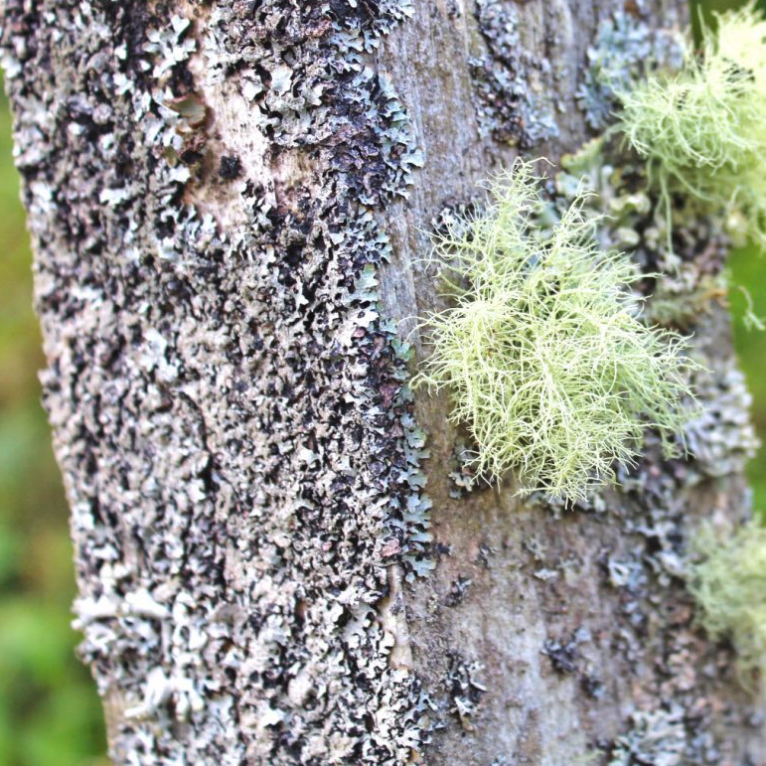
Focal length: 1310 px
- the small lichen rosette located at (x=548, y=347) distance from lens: 21cm.
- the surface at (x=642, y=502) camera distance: 23cm.
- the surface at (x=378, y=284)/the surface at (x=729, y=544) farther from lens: The surface at (x=729, y=544).
